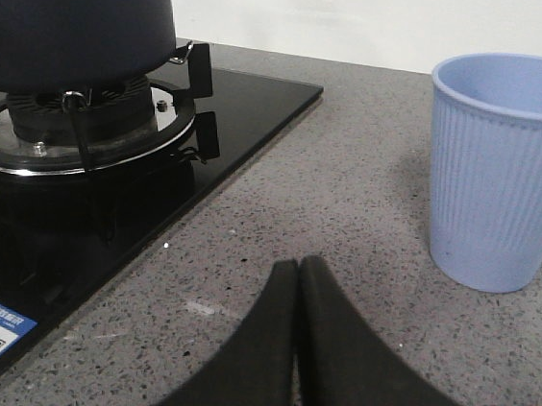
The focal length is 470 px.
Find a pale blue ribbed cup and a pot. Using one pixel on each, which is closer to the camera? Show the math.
Pale blue ribbed cup: pixel (519, 127), depth ≈ 18.7 cm
Pot: pixel (84, 17), depth ≈ 29.4 cm
Comparison: 18.7 < 29.4
Closer to the camera: pale blue ribbed cup
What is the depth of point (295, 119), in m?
0.436
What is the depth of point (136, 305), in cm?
23.9
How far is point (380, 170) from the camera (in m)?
0.355
